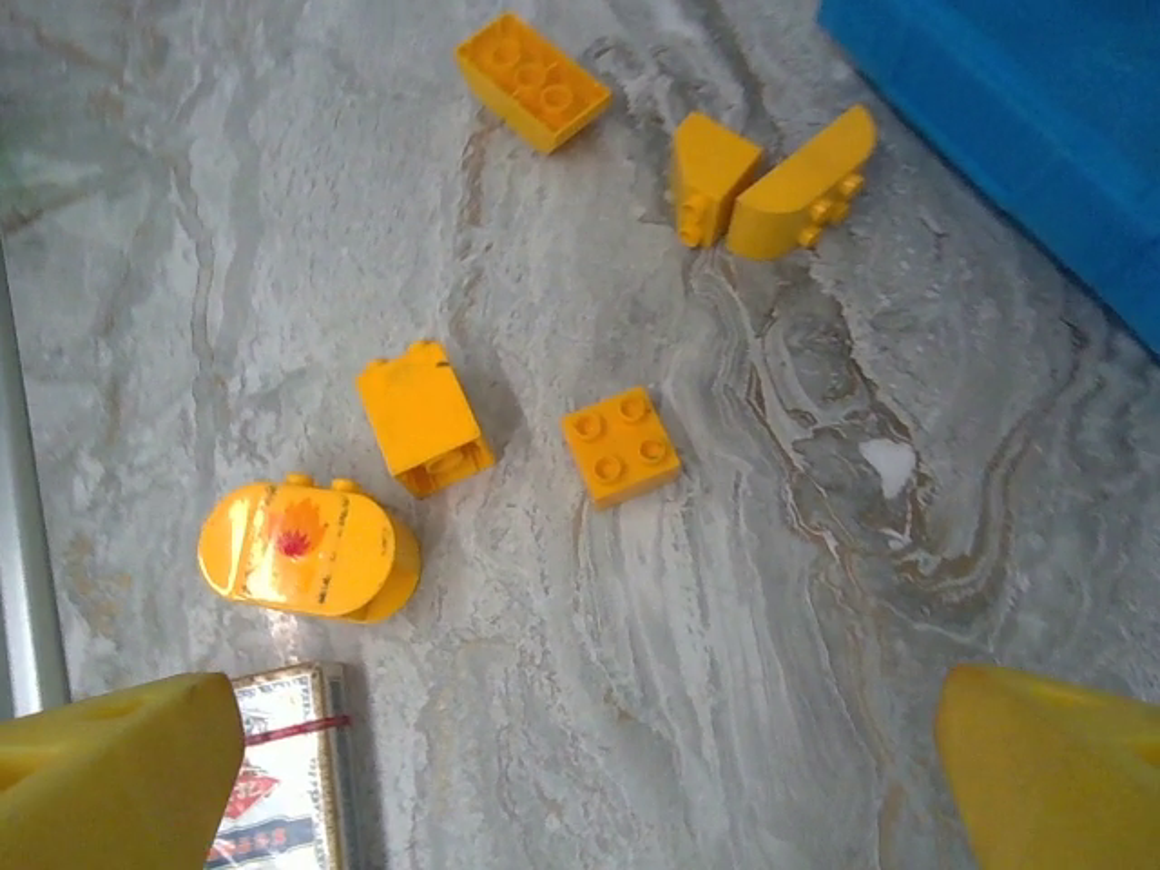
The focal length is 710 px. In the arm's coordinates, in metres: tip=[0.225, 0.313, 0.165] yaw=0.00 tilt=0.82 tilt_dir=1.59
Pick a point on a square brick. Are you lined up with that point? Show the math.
Square brick: pixel (620, 444)
Where the gripper would land if it went straight down: (601, 711)
Offset right in the image: about 0.009 m
Offset up in the image: about 0.084 m
Image right, in the arm's axes = (cos(yaw), sin(yaw)) = (cos(0.00), sin(0.00)) = (1.000, 0.000)
Image up, in the arm's axes = (-sin(yaw), cos(yaw)) = (0.000, 1.000)
Move = offset right * image right + offset up * image up = 0.009 * (1.000, 0.000) + 0.084 * (0.000, 1.000) = (0.009, 0.084) m
Goal = tip + move = (0.225, 0.313) + (0.009, 0.084) = (0.234, 0.397) m
Distance to move = sqrt(0.009^2 + 0.084^2) = 0.084 m
Lined up (within 0.02 m)? 0.084 >= 0.02, so no
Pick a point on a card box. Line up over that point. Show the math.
Card box: pixel (281, 780)
Where the gripper would land if it went straight down: (601, 711)
Offset right in the image: about -0.095 m
Offset up in the image: about -0.018 m
Image right, in the arm's axes = (cos(yaw), sin(yaw)) = (cos(0.00), sin(0.00)) = (1.000, 0.000)
Image up, in the arm's axes = (-sin(yaw), cos(yaw)) = (0.000, 1.000)
Move = offset right * image right + offset up * image up = -0.095 * (1.000, 0.000) + (-0.018) * (0.000, 1.000) = (-0.095, -0.018) m
Goal = tip + move = (0.225, 0.313) + (-0.095, -0.018) = (0.130, 0.295) m
Distance to move = sqrt((-0.095)^2 + (-0.018)^2) = 0.097 m
Lined up to begin with (within 0.02 m)? 0.097 >= 0.02, so no
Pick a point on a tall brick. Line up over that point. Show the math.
Tall brick: pixel (421, 417)
Where the gripper would land if it went straight down: (601, 711)
Offset right in the image: about -0.056 m
Offset up in the image: about 0.090 m
Image right, in the arm's axes = (cos(yaw), sin(yaw)) = (cos(0.00), sin(0.00)) = (1.000, 0.000)
Image up, in the arm's axes = (-sin(yaw), cos(yaw)) = (0.000, 1.000)
Move = offset right * image right + offset up * image up = -0.056 * (1.000, 0.000) + 0.090 * (0.000, 1.000) = (-0.056, 0.090) m
Goal = tip + move = (0.225, 0.313) + (-0.056, 0.090) = (0.169, 0.403) m
Distance to move = sqrt((-0.056)^2 + 0.090^2) = 0.106 m
Lined up to begin with (within 0.02 m)? 0.106 >= 0.02, so no
